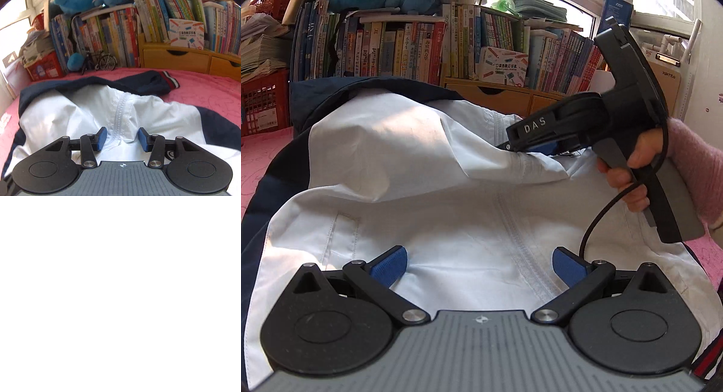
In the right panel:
Query: please estimate depth for the spot at pixel column 578, row 78
Answer in cm. Just the number.
Result: 61.8
Query: Find which of the spot at pixel column 532, row 7 and the spot at pixel column 442, row 3 lies farther from the camera.
Result: spot at pixel column 532, row 7
Query: What's the z-distance of the spot at pixel column 555, row 84 from the camera? Answer in cm. Just the number.
Result: 60.7
Query: Q: distance between the spot at pixel column 578, row 78 and the spot at pixel column 442, row 3? Answer in cm. Just the number.
Result: 47.5
Query: I want the one farther from the camera, the spot at pixel column 593, row 284 or the spot at pixel column 478, row 22.
Result: spot at pixel column 478, row 22
Query: The spot at pixel column 622, row 277 is how far from the camera? Answer in cm. Just the number.
Result: 7.9
